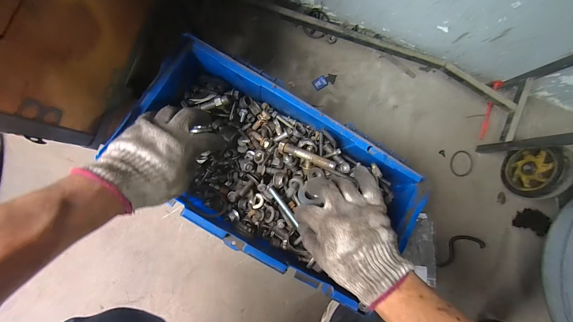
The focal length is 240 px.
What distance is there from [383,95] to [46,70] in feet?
1.843

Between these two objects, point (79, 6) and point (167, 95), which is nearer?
point (79, 6)

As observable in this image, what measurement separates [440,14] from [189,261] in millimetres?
673

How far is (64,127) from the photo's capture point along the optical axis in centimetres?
30.0

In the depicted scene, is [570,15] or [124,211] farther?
[570,15]

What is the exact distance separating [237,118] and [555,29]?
575mm

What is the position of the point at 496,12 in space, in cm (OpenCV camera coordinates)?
(36.6, -25.8, 41.9)

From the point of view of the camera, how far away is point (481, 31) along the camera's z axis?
0.463 meters

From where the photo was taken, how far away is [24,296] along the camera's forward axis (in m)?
0.439

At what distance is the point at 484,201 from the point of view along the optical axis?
1.859 ft

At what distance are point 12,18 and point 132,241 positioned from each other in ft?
1.281

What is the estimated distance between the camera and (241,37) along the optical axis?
0.531m

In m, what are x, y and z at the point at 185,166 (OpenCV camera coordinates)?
(-0.121, 0.007, 0.289)

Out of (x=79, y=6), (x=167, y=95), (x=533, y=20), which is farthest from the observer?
(x=533, y=20)

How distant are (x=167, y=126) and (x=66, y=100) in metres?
0.127

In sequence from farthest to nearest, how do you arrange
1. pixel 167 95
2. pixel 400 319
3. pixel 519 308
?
1. pixel 519 308
2. pixel 167 95
3. pixel 400 319

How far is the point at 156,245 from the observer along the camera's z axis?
46.9 cm

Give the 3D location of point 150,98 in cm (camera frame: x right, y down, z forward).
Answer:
(-19.9, -9.1, 35.2)

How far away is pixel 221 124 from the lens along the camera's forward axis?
0.405 metres

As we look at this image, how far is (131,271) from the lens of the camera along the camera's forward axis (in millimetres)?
459

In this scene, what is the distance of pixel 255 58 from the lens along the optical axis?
0.539 metres

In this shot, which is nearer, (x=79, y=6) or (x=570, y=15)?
(x=79, y=6)

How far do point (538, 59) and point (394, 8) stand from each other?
30.7 centimetres
